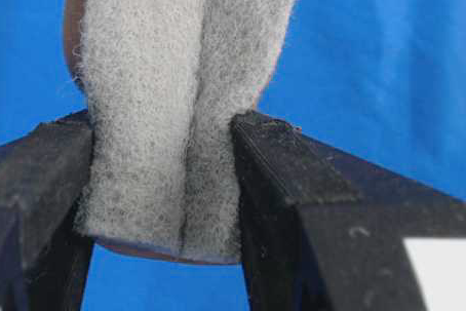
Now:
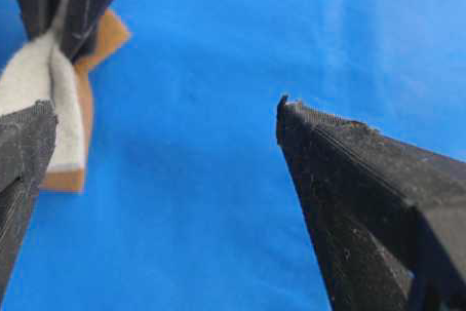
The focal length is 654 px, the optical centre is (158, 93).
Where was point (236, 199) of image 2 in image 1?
hidden
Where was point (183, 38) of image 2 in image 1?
hidden
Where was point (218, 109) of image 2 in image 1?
hidden
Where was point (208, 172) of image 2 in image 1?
hidden
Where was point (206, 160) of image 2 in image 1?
hidden
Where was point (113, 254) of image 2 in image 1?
[120, 278]
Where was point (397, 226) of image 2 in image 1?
on the gripper
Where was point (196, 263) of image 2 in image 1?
[216, 291]
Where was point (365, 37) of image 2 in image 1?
[438, 6]
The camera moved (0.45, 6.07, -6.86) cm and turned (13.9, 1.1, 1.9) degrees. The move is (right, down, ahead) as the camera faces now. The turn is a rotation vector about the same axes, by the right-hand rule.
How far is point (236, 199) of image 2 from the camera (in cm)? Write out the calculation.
Match in image 1: hidden, so can't triangulate
Depth ≈ 32.0 cm
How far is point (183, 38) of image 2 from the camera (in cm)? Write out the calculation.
Match in image 1: hidden, so can't triangulate
Depth ≈ 35.8 cm
